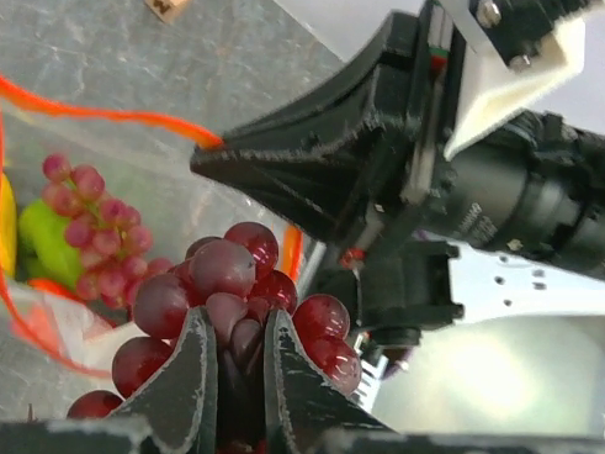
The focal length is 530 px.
**Could you estimate how far the surface at (550, 343) is from the camera?
1: 2109 mm 2: 717 mm 3: 1230 mm**
2

**What is the true 3D distance from the surface at (313, 253) to the surface at (487, 93)?
1: 187 mm 2: 388 mm**
2

**How far apart are the surface at (337, 353) and the surface at (550, 343) in real space, point to point?
1: 332 mm 2: 660 mm**
2

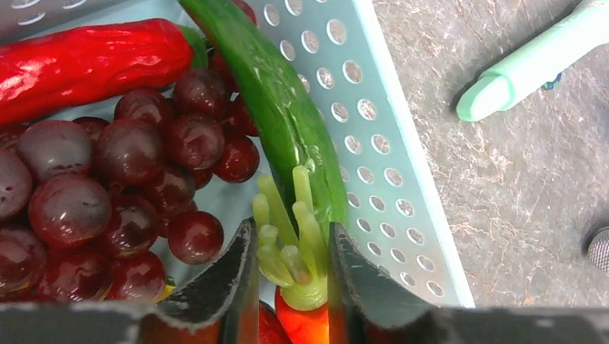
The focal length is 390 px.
**Could you estimate how far the surface at (569, 278) is from the camera?
1: 260 mm 2: 169 mm 3: 109 mm 4: 401 mm**
4

**What is the true 3D distance from the surface at (133, 257) to the surface at (225, 210)?
1: 33 mm 2: 130 mm 3: 65 mm**
3

**How far apart are the surface at (490, 243) and the surface at (344, 100) in real space, point to point?
1: 233 mm 2: 965 mm 3: 474 mm**
1

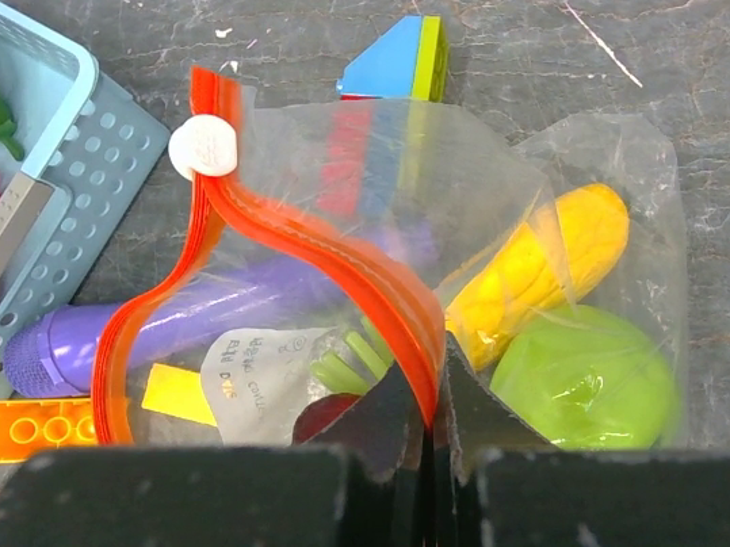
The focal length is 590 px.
**Could you estimate how far the surface at (664, 305) is from the camera?
1: 2327 mm 2: 1142 mm 3: 560 mm 4: 275 mm**
4

**What is the true 3D distance from the surface at (664, 305) to the surface at (493, 378)?
1: 164 mm 2: 270 mm 3: 99 mm**
3

**How far apart are the surface at (493, 127) and the surface at (557, 243) in real space, point to point?
1: 28 mm 2: 50 mm 3: 89 mm 4: 15 mm**
3

